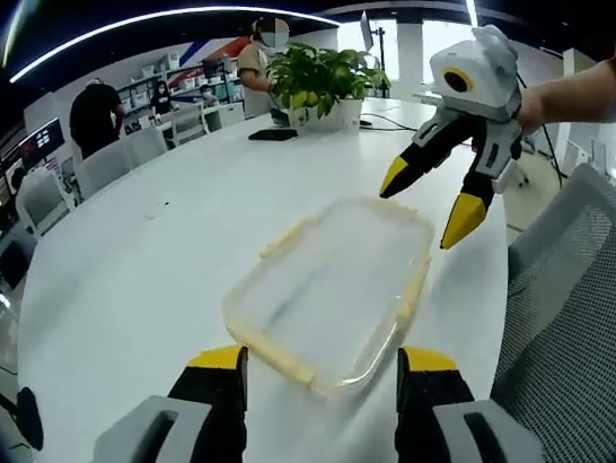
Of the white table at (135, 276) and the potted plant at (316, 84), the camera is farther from the potted plant.
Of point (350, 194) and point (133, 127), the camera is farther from point (133, 127).
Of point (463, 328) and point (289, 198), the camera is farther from point (289, 198).
